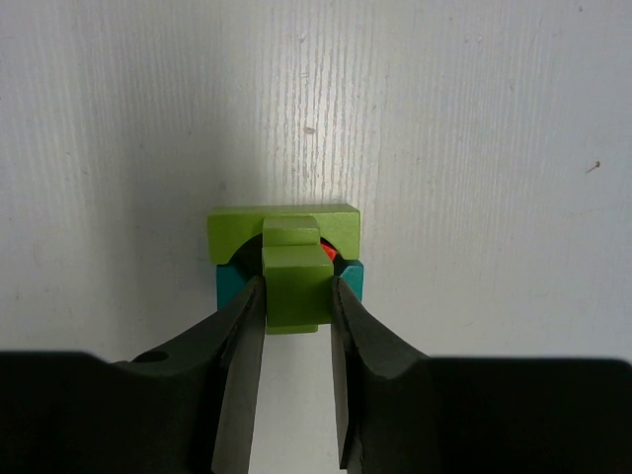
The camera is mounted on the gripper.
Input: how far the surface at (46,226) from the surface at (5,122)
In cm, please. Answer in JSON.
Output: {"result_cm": 5.2}
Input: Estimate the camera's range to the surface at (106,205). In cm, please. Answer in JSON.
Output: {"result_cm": 19.8}
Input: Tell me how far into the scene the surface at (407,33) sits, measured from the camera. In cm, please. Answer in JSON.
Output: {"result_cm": 20.0}
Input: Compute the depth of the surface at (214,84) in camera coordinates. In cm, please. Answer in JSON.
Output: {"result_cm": 19.2}
